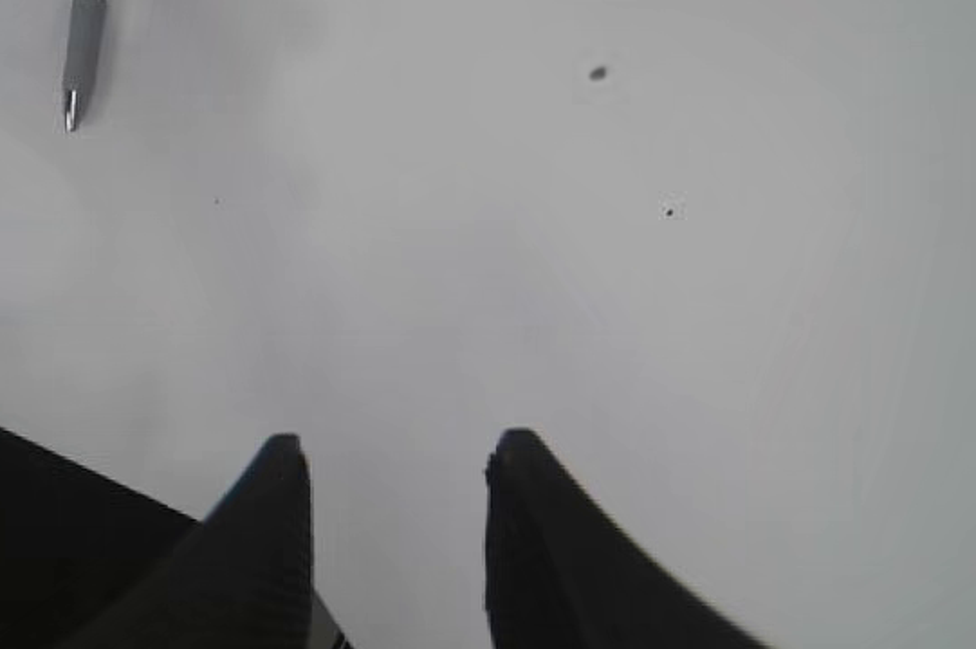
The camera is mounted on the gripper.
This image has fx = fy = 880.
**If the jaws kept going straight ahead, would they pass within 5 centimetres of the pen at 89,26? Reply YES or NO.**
NO

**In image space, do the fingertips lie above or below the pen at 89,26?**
below

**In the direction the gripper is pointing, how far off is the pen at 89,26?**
27.1 centimetres

